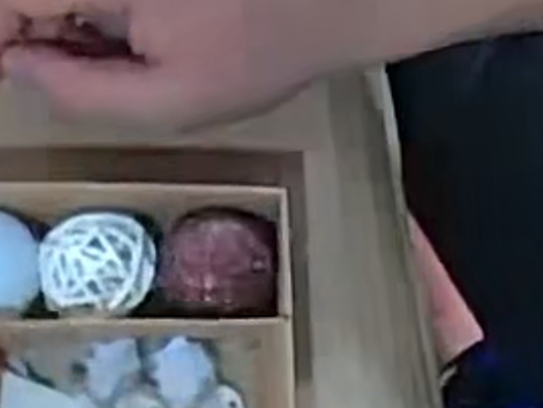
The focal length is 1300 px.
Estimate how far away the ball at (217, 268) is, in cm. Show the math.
Opposite edges: (158, 266), (278, 266)
True span ≈ 4.0 cm
Span in the image = 278 - 158 = 120 px
Distance = focal length × true span / span in the image = 1300 × 4.0 / 120 = 43.3 cm
